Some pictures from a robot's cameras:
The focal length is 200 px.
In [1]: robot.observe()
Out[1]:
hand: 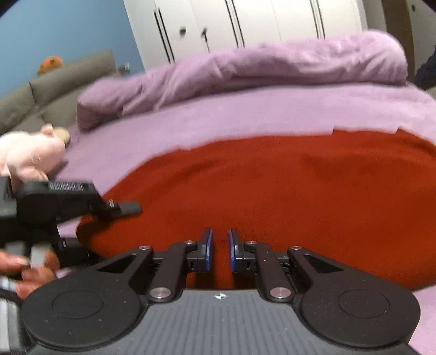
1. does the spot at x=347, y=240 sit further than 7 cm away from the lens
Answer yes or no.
yes
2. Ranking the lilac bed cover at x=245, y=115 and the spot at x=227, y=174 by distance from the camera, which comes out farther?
the lilac bed cover at x=245, y=115
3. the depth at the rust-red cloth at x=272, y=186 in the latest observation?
18.6 cm
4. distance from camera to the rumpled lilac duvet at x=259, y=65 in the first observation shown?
58.5 cm
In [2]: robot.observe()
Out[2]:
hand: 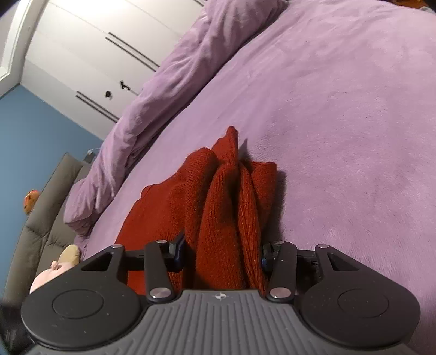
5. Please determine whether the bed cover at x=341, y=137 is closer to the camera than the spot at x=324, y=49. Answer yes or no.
yes
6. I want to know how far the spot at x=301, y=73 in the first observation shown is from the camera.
54.7 cm
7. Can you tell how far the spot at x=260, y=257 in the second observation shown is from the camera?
9.5 cm
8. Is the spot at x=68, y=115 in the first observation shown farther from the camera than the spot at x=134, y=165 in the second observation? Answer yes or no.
yes
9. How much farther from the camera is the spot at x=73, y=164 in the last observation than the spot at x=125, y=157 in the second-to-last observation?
112.4 cm
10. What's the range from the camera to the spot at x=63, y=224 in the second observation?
124.2 cm
